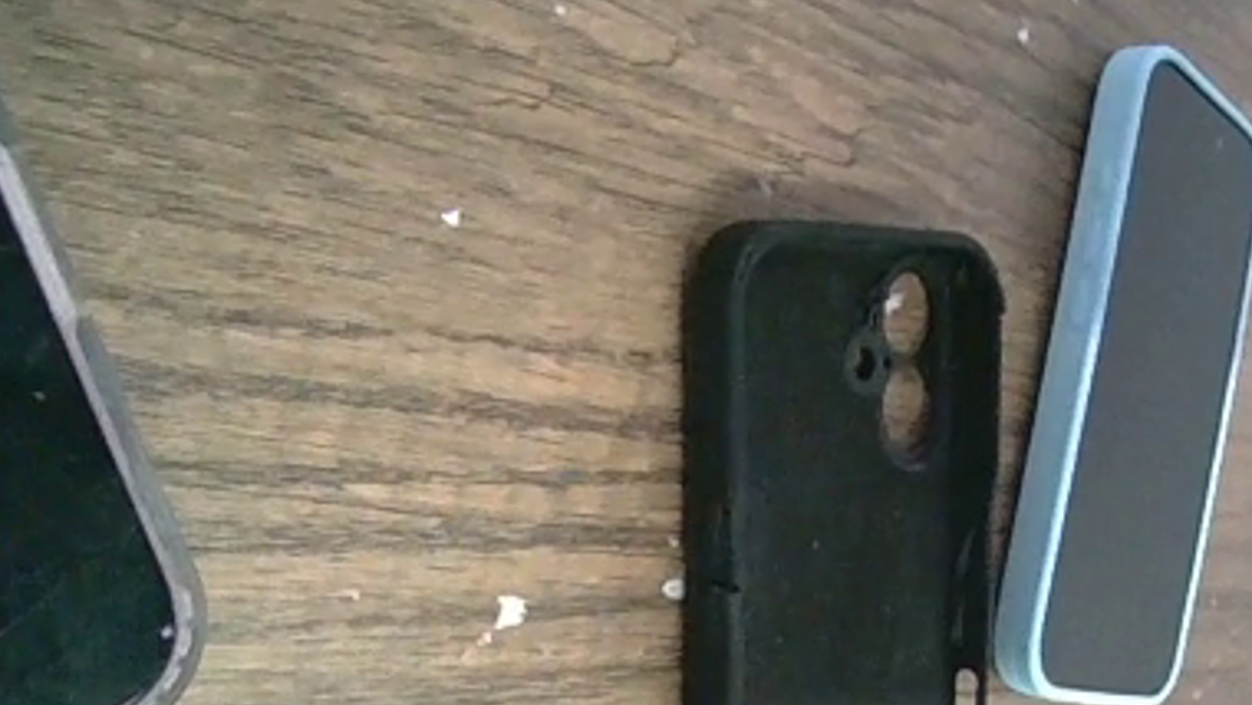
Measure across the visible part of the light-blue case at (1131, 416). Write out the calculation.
Actual size ≈ 15.1 cm
Edge pixels: (1076, 702), (1198, 75)
Size in the image = √((1198 - 1076)² + (702 - 75)²) = 639 px
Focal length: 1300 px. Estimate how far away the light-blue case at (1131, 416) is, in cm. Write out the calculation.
Distance from the camera = focal length × actual size / size in the image = 1300 × 15.1 / 639 = 30.7 cm
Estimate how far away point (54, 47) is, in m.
0.137
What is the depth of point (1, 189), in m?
0.127
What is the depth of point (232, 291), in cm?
15.5
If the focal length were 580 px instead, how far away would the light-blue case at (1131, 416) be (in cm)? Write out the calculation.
Distance from the camera = focal length × actual size / size in the image = 580 × 15.1 / 639 = 13.7 cm
